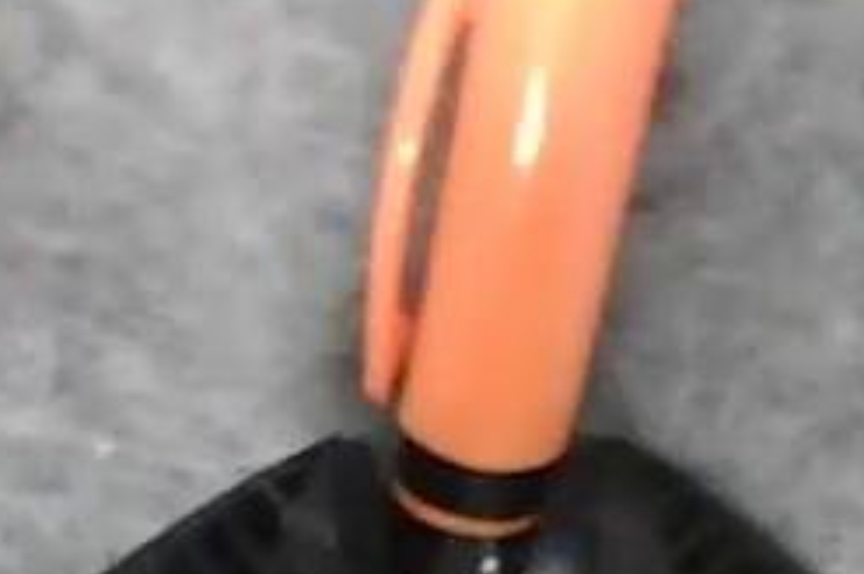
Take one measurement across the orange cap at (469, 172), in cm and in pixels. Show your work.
Physical size ~ 2.0 cm
Edges: (385, 152), (623, 211)
Size in pixels = sqrt((623 - 385)**2 + (211 - 152)**2) = 245 px
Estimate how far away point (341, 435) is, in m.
0.134
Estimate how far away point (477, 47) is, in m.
0.122
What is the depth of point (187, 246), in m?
0.130
